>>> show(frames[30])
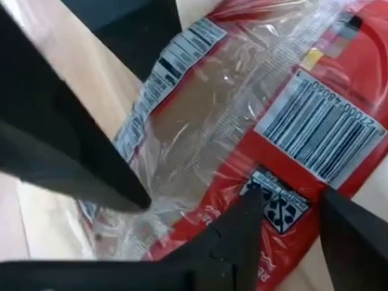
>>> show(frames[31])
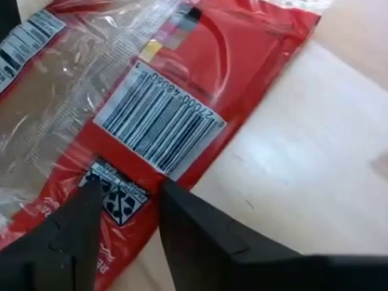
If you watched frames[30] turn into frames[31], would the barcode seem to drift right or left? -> left
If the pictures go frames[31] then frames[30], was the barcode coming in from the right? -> no
